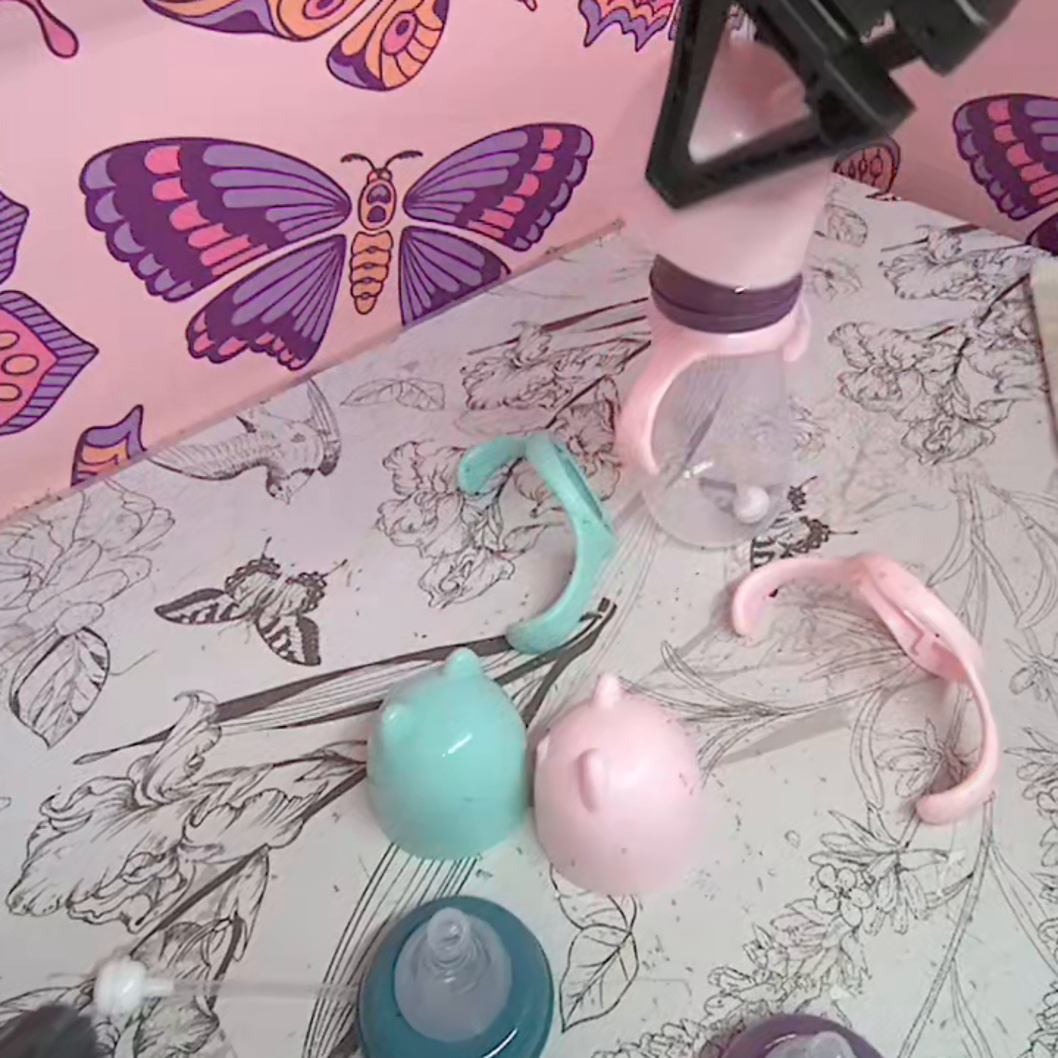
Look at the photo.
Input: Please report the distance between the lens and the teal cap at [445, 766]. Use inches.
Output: Approx. 14.8 in.
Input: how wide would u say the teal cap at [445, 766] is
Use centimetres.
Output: Approx. 6.6 cm.
